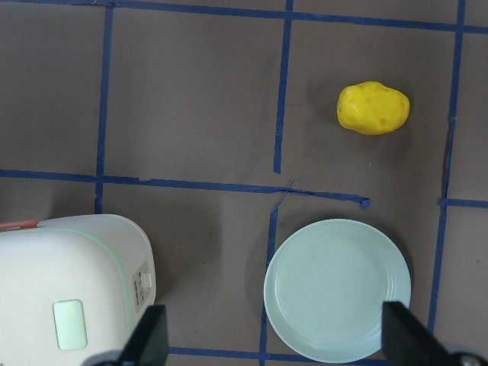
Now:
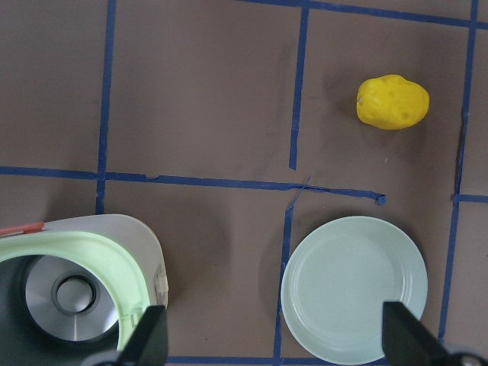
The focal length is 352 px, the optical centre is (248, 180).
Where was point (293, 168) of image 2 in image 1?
[277, 172]
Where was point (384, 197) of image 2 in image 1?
[368, 200]
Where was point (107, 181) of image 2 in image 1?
[104, 184]
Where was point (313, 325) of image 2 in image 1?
[296, 323]
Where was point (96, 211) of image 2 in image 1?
[94, 212]
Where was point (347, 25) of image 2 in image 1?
[329, 34]
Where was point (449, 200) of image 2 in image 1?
[436, 204]
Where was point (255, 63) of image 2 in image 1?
[240, 73]
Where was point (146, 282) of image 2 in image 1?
[121, 276]
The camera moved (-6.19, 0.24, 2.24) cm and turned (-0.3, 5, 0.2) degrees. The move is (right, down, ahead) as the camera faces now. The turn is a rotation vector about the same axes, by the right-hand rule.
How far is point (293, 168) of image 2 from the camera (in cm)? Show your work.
In image 1: (277, 172)
Lens distortion: small
Without the rotation = (277, 172) rotated by (0.3, -5, -0.2) degrees = (246, 170)
Disparity in x = 246 - 293 = -47 px
Pixels from centre = 246 - 248 = -2 px
Depth = (focal length · move right - pixels from centre · move ahead) / disparity = (352 · (-6.19) - (-2) · 2.24) / (-47) = (-2178.88 - (-4.48)) / (-47) = -2174.4 / (-47) = 46.3 cm
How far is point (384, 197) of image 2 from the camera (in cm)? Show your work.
In image 1: (368, 200)
Lens distortion: small
Without the rotation = (368, 200) rotated by (0.3, -5, -0.2) degrees = (335, 197)
Disparity in x = 335 - 384 = -49 px
Pixels from centre = 335 - 248 = 87 px
Depth = (focal length · move right - pixels from centre · move ahead) / disparity = (352 · (-6.19) - 87 · 2.24) / (-49) = (-2178.88 - 194.88) / (-49) = -2373.76 / (-49) = 48.4 cm
